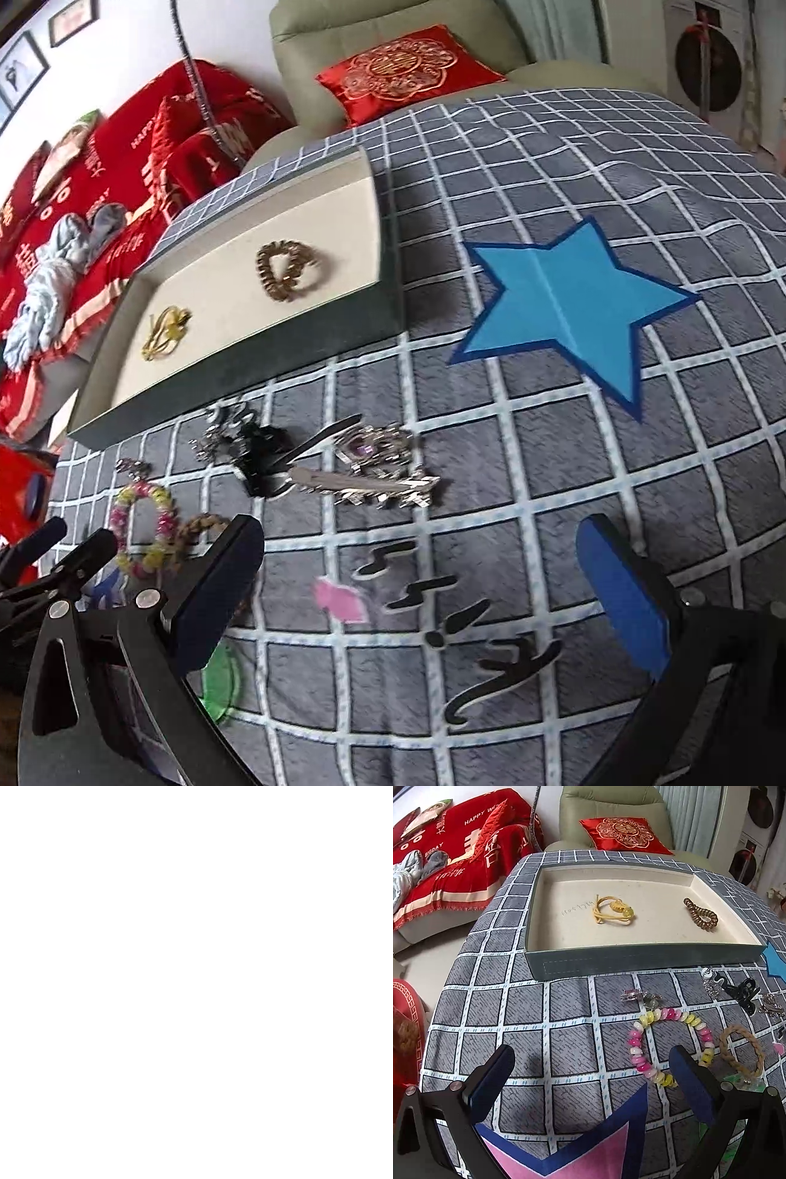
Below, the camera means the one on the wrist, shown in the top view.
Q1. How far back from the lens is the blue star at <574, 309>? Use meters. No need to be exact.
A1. ~0.16 meters

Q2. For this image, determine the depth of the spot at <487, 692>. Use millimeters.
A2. ~93 millimeters

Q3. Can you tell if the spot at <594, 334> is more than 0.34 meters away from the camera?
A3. No

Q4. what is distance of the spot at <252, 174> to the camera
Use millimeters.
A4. ~451 millimeters

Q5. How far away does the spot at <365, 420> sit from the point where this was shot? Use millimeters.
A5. ~167 millimeters

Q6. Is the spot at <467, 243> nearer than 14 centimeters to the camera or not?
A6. No

